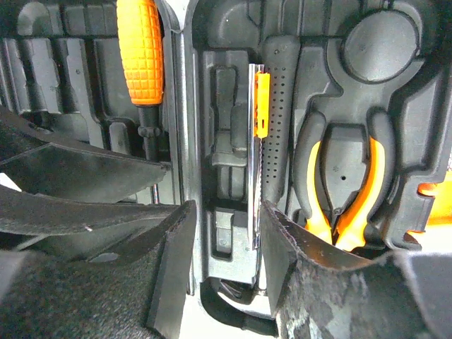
### Going by the picture, should the tool case at (346, 60) be shifted left or right to make it less off-centre?
left

### If you faced the camera, which of your ears, left or right, would be nearer to the tool case at (346, 60)?
left

